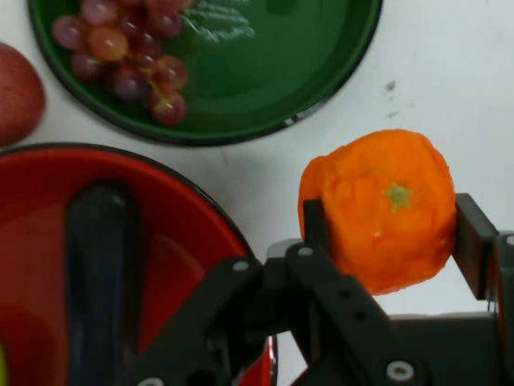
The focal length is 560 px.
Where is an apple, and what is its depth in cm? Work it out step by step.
Pixel: (17, 93)
Endpoints: (22, 55), (22, 139)
Size in the image = 139 - 55 = 84 px
Actual size ≈ 5.0 cm
Distance = focal length · actual size / size in the image = 560 · 5.0 / 84 = 33.3 cm
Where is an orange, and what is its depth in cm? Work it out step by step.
Pixel: (380, 209)
Endpoints: (353, 141), (406, 286)
Size in the image = √((406 - 353)² + (286 - 141)²) = 154 px
Actual size ≈ 5.2 cm
Distance = focal length · actual size / size in the image = 560 · 5.2 / 154 = 18.9 cm
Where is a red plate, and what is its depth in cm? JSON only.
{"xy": [186, 219], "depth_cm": 33.8}
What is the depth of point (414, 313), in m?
0.36
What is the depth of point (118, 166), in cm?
32.7
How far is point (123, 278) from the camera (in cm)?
31.3
